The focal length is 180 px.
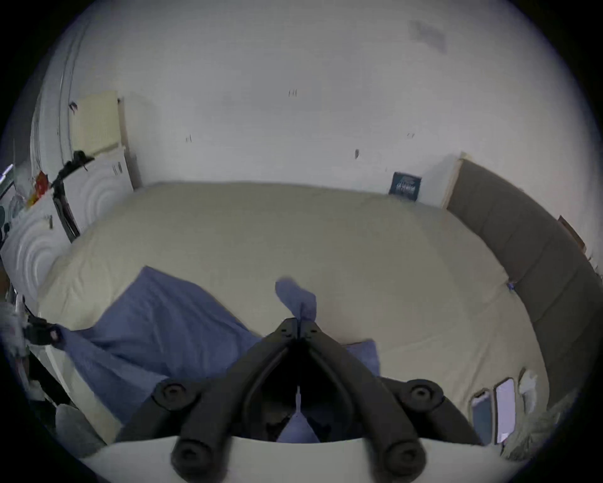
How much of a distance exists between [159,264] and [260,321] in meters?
0.341

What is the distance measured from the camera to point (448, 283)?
1.254 ft

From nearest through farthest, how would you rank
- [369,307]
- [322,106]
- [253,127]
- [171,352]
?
[171,352]
[369,307]
[322,106]
[253,127]

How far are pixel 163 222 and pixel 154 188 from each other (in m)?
0.663

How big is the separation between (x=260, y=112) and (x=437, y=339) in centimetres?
109.1

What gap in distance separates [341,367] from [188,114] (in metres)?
1.246

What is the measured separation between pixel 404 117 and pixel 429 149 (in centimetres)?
21.9

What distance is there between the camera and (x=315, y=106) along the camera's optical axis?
69.3 cm

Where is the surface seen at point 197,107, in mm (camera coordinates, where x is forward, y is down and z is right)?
(708, -766, -591)

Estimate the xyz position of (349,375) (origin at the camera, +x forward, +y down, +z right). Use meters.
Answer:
(0.055, 0.051, 0.018)

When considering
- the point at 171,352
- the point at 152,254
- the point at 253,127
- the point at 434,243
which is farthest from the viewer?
the point at 253,127

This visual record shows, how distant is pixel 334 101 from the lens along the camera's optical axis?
26.29 inches

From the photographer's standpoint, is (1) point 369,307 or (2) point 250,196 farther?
(2) point 250,196

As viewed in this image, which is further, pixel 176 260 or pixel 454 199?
pixel 454 199

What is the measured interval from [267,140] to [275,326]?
2.822ft

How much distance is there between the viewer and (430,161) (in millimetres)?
743

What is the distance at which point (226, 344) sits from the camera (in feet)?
0.865

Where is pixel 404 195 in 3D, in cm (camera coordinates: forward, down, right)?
(88.7, -26.2, 58.2)

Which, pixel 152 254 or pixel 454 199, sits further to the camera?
pixel 454 199

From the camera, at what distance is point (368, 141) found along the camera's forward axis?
0.757 meters

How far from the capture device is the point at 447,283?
0.382 meters

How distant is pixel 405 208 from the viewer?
792mm

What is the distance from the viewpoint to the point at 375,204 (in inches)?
31.03
